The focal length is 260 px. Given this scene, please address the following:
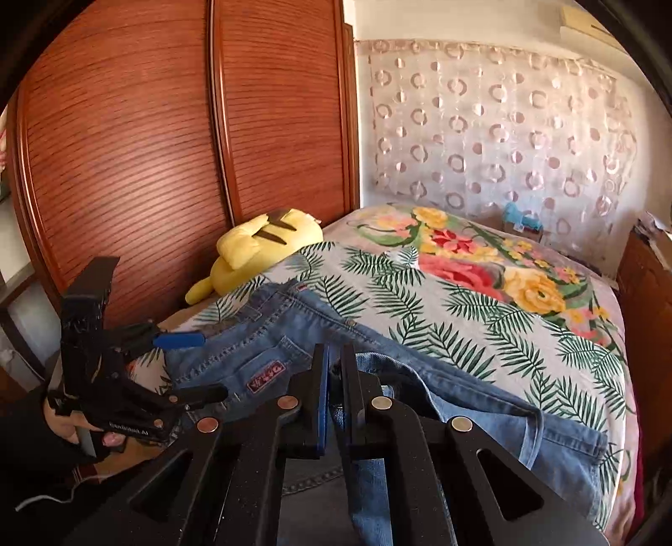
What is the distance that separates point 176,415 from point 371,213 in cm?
122.8

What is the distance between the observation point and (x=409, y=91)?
1.503 meters

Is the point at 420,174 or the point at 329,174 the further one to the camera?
the point at 420,174

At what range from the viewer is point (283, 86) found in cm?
76.4

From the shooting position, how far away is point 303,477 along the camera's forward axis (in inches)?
7.13

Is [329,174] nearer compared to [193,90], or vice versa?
[193,90]

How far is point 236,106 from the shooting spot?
26.26 inches

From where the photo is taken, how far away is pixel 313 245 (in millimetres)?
553

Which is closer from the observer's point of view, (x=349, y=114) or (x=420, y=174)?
(x=349, y=114)

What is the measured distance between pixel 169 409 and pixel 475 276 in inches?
38.10

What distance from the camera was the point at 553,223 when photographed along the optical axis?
4.421 ft

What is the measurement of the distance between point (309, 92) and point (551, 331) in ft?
3.761

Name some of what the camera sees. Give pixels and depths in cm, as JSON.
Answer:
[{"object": "denim leg", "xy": [462, 403], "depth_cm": 21.9}]

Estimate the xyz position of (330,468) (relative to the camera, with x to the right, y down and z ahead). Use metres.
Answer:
(-0.003, 0.154, 0.186)

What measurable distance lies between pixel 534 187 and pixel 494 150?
38.5 cm

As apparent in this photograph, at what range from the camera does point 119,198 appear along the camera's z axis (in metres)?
0.510

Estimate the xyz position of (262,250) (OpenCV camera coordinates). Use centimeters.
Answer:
(-19.1, -10.2, 67.1)

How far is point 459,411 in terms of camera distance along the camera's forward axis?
0.214m
